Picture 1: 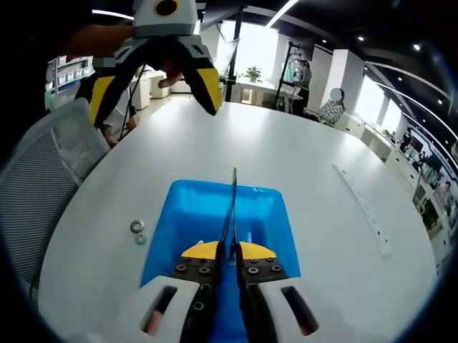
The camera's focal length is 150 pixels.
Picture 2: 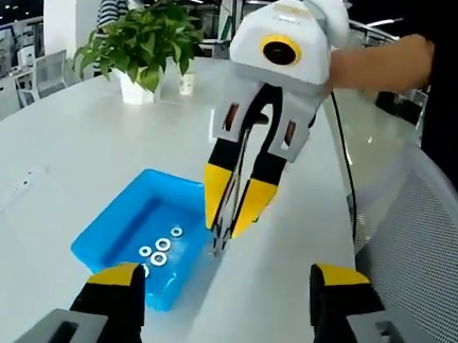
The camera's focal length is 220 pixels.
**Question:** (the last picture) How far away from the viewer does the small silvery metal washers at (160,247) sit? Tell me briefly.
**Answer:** Somewhere near 0.263 m.

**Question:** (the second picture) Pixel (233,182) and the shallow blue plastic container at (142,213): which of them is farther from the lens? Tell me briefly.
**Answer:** Probably the shallow blue plastic container at (142,213).

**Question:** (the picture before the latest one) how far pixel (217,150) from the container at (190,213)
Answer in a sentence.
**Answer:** I'd say 0.174 m.

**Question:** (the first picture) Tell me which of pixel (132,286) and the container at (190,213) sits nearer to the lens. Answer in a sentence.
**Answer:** That's pixel (132,286).

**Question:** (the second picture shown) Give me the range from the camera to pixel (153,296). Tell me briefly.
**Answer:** Roughly 0.166 m.

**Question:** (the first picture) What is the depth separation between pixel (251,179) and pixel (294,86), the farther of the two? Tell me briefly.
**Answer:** 1.256 m more distance.

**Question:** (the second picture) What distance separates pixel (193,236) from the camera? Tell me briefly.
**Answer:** Looks like 0.285 m.

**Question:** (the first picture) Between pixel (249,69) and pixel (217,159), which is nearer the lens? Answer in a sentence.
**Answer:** Pixel (217,159) is the nearer one.

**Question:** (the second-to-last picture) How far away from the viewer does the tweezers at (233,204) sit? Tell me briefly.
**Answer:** 0.173 m.

